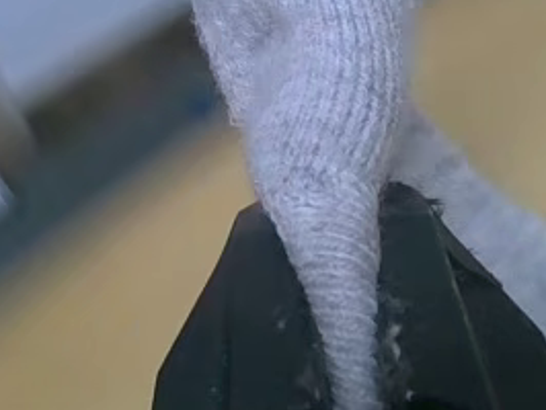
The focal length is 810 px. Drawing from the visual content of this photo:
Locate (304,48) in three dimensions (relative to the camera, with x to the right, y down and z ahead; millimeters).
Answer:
(4, -17, 88)

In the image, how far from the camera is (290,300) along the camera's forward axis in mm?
73

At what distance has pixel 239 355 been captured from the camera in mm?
68

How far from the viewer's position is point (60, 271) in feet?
0.559

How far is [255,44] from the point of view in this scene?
0.317ft

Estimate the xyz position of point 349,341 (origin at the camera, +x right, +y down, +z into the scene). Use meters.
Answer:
(0.007, 0.012, 0.072)

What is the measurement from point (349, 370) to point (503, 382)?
0.043 feet

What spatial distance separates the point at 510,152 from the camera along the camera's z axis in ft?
0.541

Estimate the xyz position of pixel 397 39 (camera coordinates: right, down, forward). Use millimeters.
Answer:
(14, -19, 89)

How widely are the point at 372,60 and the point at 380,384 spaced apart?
0.035 metres

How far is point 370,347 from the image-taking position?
0.072 m

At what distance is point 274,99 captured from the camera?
8.9cm

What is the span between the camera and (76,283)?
0.551 ft

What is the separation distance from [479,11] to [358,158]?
12.7 centimetres

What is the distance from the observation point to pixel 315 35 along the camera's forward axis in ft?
0.290
